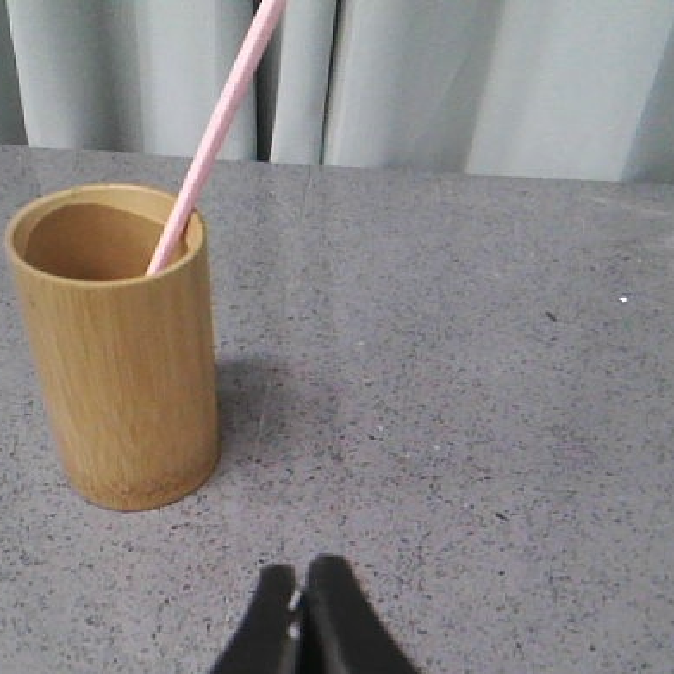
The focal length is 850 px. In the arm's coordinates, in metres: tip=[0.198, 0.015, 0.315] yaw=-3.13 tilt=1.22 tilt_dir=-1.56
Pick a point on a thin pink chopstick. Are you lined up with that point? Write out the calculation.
Thin pink chopstick: pixel (218, 131)
Spot straight below the gripper: below the image
Gap right in the image: about -0.036 m
Gap up in the image: about 0.261 m
Image right, in the arm's axes = (cos(yaw), sin(yaw)) = (cos(-3.13), sin(-3.13)) = (-1.000, -0.012)
Image up, in the arm's axes = (-sin(yaw), cos(yaw)) = (0.012, -1.000)
Move = gap right * image right + gap up * image up = -0.036 * (-1.000, -0.012) + 0.261 * (0.012, -1.000) = (0.039, -0.261) m
Goal = tip + move = (0.198, 0.015) + (0.039, -0.261) = (0.237, -0.246) m
Length of the move = sqrt(0.039^2 + (-0.261)^2) = 0.264 m
Lined up (within 0.02 m)? 0.264 >= 0.02, so no
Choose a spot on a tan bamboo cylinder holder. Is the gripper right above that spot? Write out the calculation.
Tan bamboo cylinder holder: pixel (114, 354)
Spot straight below the gripper: below the image
Gap right in the image: about -0.079 m
Gap up in the image: about 0.198 m
Image right, in the arm's axes = (cos(yaw), sin(yaw)) = (cos(-3.13), sin(-3.13)) = (-1.000, -0.012)
Image up, in the arm's axes = (-sin(yaw), cos(yaw)) = (0.012, -1.000)
Move = gap right * image right + gap up * image up = -0.079 * (-1.000, -0.012) + 0.198 * (0.012, -1.000) = (0.081, -0.197) m
Goal = tip + move = (0.198, 0.015) + (0.081, -0.197) = (0.279, -0.182) m
Length of the move = sqrt(0.081^2 + (-0.197)^2) = 0.213 m
Lined up (within 0.02 m)? 0.213 >= 0.02, so no
